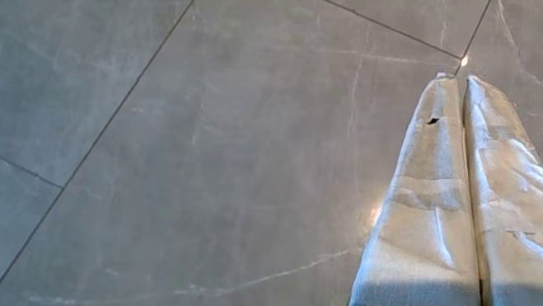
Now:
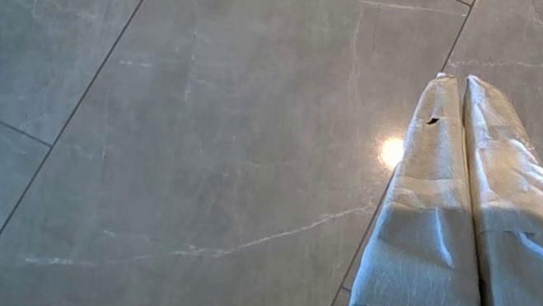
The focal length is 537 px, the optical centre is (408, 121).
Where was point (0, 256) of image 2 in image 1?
[4, 296]
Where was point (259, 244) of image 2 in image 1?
[259, 283]
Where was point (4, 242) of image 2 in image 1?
[9, 281]
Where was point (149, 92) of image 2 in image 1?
[159, 138]
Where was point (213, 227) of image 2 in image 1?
[215, 266]
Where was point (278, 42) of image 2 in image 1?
[282, 91]
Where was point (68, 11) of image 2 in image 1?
[87, 62]
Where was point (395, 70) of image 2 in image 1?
[391, 117]
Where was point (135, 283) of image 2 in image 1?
out of view
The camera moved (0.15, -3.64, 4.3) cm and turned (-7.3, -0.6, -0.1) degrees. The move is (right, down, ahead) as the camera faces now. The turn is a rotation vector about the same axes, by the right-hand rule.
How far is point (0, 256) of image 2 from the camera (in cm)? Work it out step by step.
In image 1: (4, 296)
Lens distortion: small
With the camera's turn undone = (4, 296) rotated by (7.3, 0.6, 0.1) degrees = (25, 221)
Shift in y = 221 - 256 = -35 px
Pixels from centre = 221 - 121 = 100 px
Depth = (focal length * move down - pixels from centre * move ahead) / shift = (537 * (-3.64) - 100 * 4.3) / (-35) = (-1954.68 - 430) / (-35) = -2384.68 / (-35) = 68.1 cm
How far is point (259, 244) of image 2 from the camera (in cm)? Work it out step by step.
In image 1: (259, 283)
Lens distortion: small
With the camera's turn undone = (259, 283) rotated by (7.3, 0.6, 0.1) degrees = (269, 210)
Shift in y = 210 - 244 = -34 px
Pixels from centre = 210 - 121 = 89 px
Depth = (focal length * move down - pixels from centre * move ahead) / shift = (537 * (-3.64) - 89 * 4.3) / (-34) = (-1954.68 - 382.7) / (-34) = -2337.38 / (-34) = 68.7 cm
